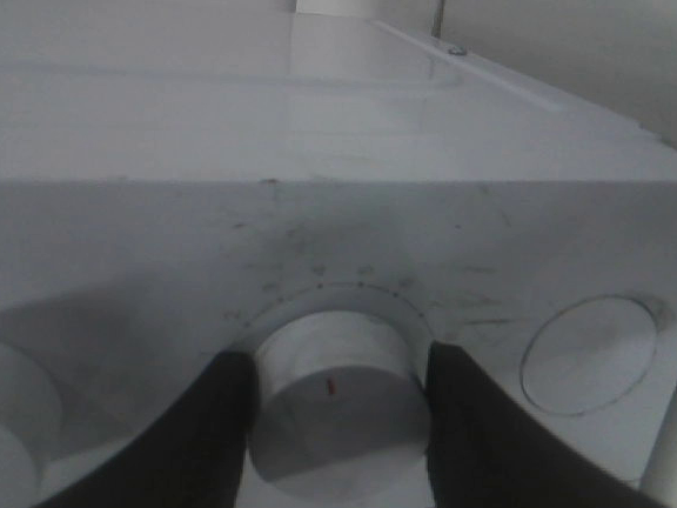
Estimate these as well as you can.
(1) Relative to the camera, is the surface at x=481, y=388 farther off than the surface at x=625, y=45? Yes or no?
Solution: No
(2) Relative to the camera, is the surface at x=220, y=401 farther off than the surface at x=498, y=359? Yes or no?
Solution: No
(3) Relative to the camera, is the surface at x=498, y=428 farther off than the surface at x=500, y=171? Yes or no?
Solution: No
